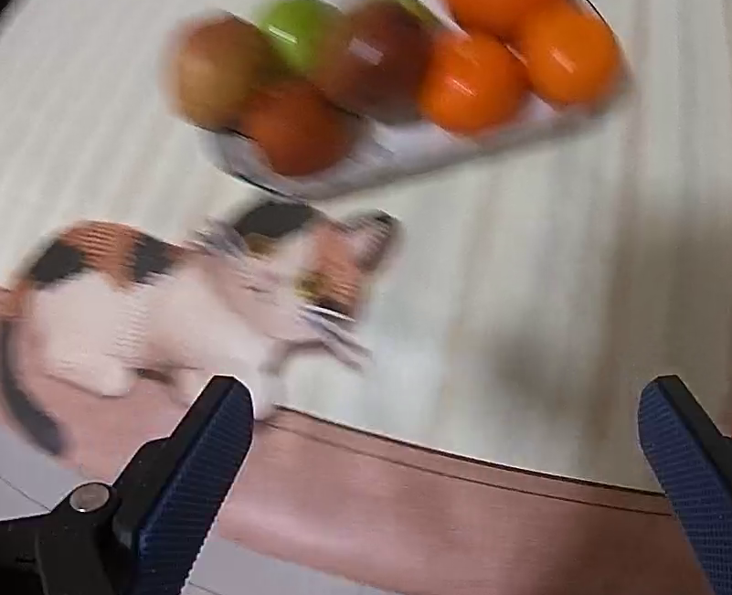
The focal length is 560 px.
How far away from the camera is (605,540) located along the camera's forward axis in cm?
26.5

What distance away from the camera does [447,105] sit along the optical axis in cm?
30.1

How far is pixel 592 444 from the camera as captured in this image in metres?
0.282

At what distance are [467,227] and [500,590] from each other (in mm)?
212

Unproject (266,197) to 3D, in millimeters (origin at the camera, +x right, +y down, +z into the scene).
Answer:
(-65, -63, 357)

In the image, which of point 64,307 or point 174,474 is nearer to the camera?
point 174,474

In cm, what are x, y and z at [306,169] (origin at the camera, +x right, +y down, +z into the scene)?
(-3.5, -7.3, 31.6)

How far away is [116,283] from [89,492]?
11.91 inches

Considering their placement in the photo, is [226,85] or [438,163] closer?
[226,85]

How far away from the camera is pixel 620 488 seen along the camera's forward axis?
0.893 feet

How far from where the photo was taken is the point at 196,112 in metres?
0.303

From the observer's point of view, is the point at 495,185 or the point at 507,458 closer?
the point at 507,458

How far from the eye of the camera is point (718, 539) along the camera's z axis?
7.3cm

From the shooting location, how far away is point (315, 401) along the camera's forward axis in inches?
12.32

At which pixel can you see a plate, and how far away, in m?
(503, 142), 0.325 m

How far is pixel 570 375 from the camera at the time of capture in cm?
29.6

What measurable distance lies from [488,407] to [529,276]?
8.0 cm

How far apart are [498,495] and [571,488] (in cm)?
4.0
